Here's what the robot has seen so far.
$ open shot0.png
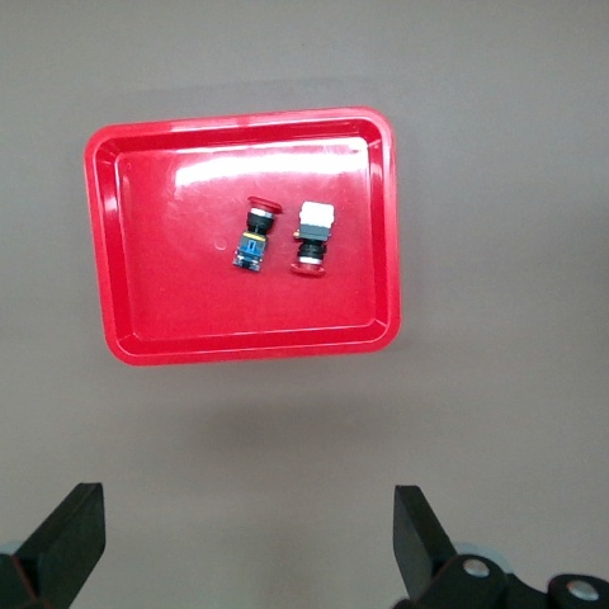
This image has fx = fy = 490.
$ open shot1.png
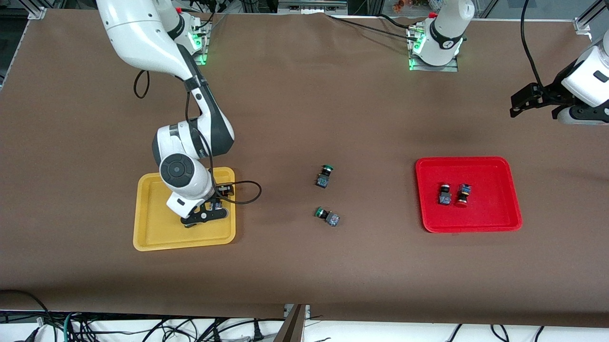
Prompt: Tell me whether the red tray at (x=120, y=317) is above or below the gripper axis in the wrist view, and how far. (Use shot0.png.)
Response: Up by 1.9 centimetres

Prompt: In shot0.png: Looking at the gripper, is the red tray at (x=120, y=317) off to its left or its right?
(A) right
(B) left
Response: (B)

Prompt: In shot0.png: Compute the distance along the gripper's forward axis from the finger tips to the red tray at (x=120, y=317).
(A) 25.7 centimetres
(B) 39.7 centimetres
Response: (B)

